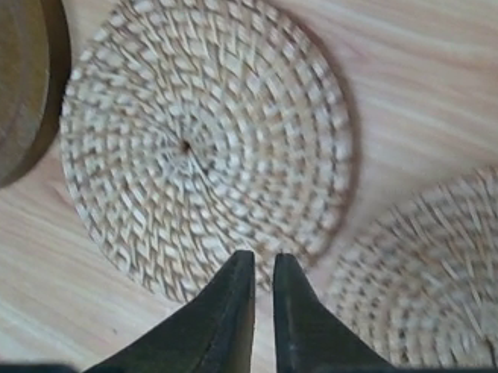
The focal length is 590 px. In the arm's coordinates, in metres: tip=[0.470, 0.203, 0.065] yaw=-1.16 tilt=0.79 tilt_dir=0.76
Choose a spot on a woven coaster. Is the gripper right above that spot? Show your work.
Woven coaster: pixel (207, 137)
Going straight down, the gripper lands at: (307, 237)
Offset right in the picture ≈ -0.034 m
Offset up in the picture ≈ 0.030 m
Picture right, in the arm's axes = (cos(yaw), sin(yaw)) = (cos(-1.16), sin(-1.16)) = (0.399, -0.917)
Picture up, in the arm's axes = (-sin(yaw), cos(yaw)) = (0.917, 0.399)
Move = offset right · picture right + offset up · picture up = -0.034 · (0.399, -0.917) + 0.030 · (0.917, 0.399) = (0.014, 0.043) m
Target = tip + move = (0.470, 0.203) + (0.014, 0.043) = (0.484, 0.246) m
Length of the move = √(0.014² + 0.043²) = 0.045 m
Lined up (within 0.02 m)? 0.045 ≥ 0.02, so no
